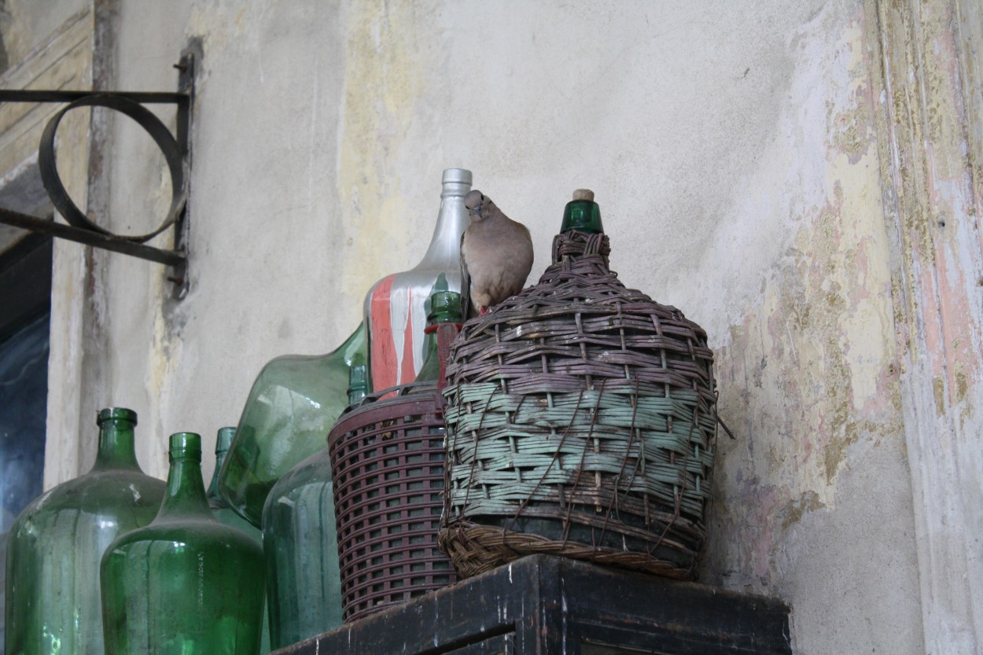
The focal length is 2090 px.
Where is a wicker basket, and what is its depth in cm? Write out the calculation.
Pixel: (579, 426)
Edges: (570, 556), (594, 234)
Size in the image = sqrt((594 - 570)^2 + (556 - 234)^2) = 323 px
True size ≈ 36.6 cm
Distance from the camera = focal length * true size / size in the image = 2090 * 36.6 / 323 = 236.8 cm
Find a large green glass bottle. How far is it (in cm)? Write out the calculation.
Pixel: (303, 545)
Edges: (286, 645), (353, 366)
Size in the image = sqrt((353 - 286)^2 + (645 - 366)^2) = 287 px
True size ≈ 38.2 cm
Distance from the camera = focal length * true size / size in the image = 2090 * 38.2 / 287 = 278.2 cm
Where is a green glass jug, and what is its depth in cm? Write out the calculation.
Pixel: (231, 514)
Edges: (219, 428), (266, 652)
Size in the image = sqrt((266 - 219)^2 + (652 - 428)^2) = 229 px
True size ≈ 34.4 cm
Distance from the camera = focal length * true size / size in the image = 2090 * 34.4 / 229 = 314.0 cm
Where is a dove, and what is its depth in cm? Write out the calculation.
Pixel: (491, 255)
Edges: (487, 310), (491, 199)
Size in the image = sqrt((491 - 487)^2 + (310 - 199)^2) = 111 px
True size ≈ 14.2 cm
Distance from the camera = focal length * true size / size in the image = 2090 * 14.2 / 111 = 267.4 cm
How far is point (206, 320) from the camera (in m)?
3.77
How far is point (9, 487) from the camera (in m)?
4.47
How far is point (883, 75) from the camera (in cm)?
256.3
